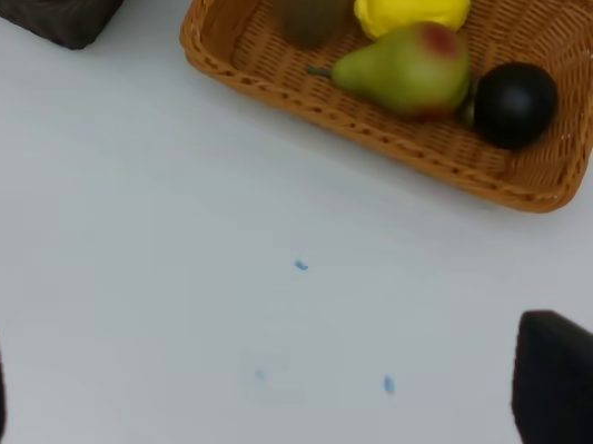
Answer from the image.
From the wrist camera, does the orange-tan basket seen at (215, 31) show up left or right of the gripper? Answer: left
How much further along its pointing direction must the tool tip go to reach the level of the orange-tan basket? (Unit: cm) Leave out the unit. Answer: 42.6
